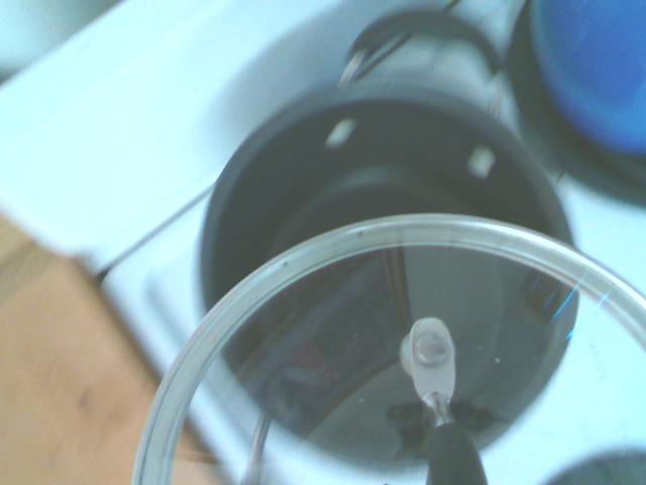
Pixel (96, 346) has a depth from the camera of 35.7 cm.
Pixel (565, 144) appears at a camera distance of 36.9 cm.
Measured from the camera, pixel (414, 92) is 27.9 cm away.
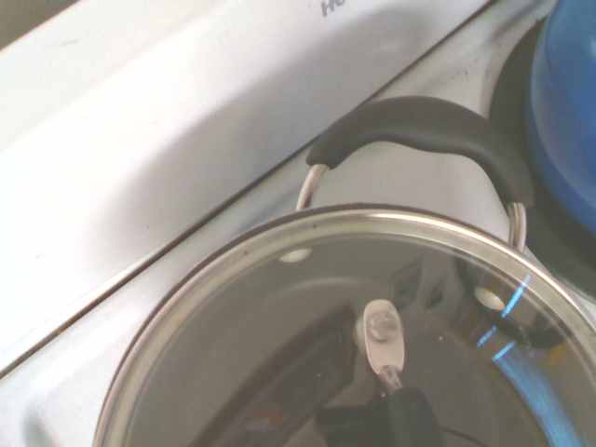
Pixel (306, 88) has a depth from the camera of 24.4 cm.
Pixel (90, 131) appears at a camera distance of 18.3 cm.
Measured from the camera, pixel (160, 107) is 19.5 cm away.
